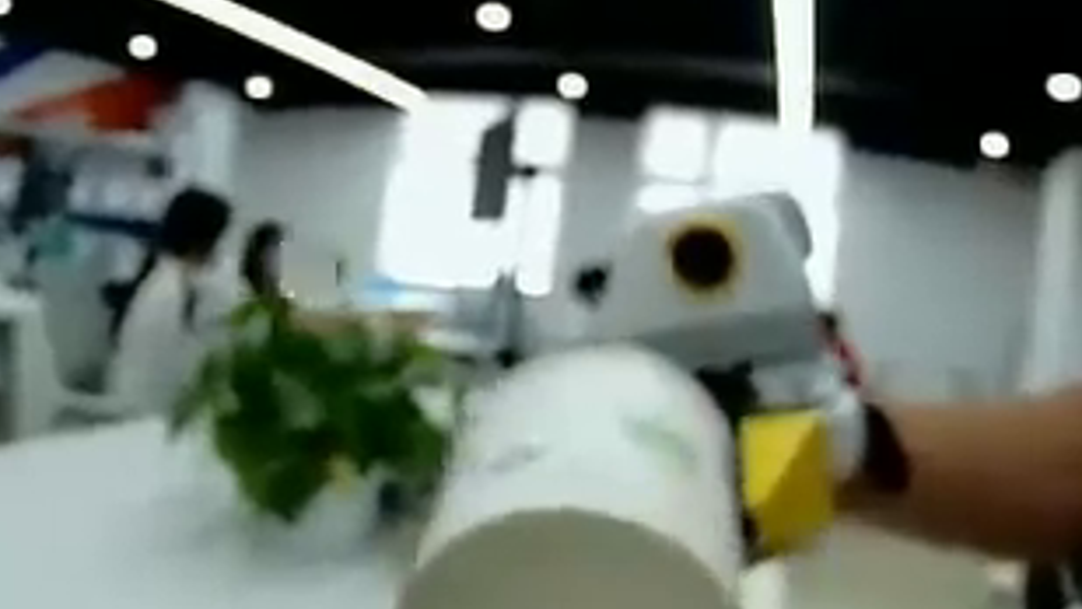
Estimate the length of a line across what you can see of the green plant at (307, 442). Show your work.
Physical span ≈ 24.3 cm
Endpoints: (292, 518), (331, 322)
Apparent span = sqrt((331 - 292)^2 + (518 - 322)^2) = 200 px
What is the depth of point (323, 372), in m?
0.827
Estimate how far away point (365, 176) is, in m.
6.280
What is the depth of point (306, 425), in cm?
77.3
